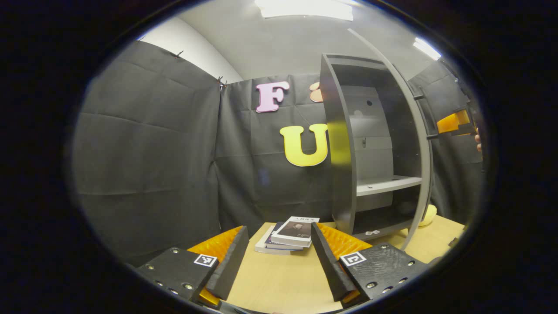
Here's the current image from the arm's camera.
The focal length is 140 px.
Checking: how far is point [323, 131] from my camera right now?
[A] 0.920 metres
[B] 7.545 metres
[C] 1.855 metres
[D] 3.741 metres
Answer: [A]
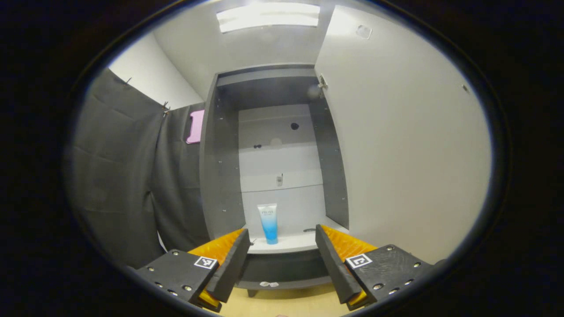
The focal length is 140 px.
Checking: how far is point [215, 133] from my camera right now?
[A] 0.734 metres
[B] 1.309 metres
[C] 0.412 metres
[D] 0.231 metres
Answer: [C]
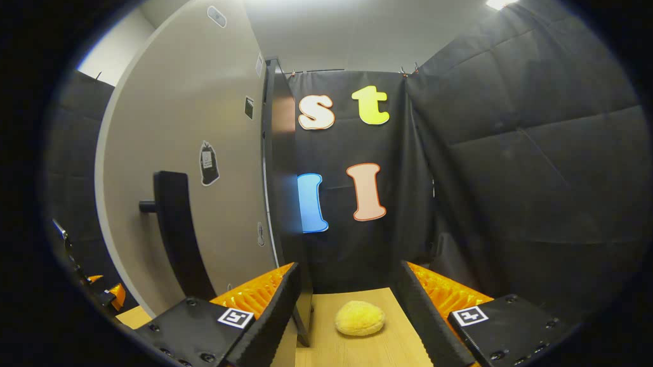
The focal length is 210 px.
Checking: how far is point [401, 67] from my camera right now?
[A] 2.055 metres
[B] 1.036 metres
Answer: [B]
